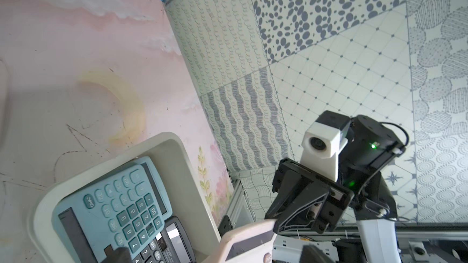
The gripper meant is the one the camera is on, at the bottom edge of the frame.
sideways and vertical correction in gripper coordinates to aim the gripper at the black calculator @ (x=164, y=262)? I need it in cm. Move 9.4 centimeters left and 22.8 centimeters down.
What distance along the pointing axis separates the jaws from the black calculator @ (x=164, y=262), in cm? 15.2 centimeters ahead.
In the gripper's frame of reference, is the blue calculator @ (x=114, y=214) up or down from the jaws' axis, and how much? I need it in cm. Go 9.8 centimeters down.
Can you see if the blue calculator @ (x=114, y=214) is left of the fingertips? yes
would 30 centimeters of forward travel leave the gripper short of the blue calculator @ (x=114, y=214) no
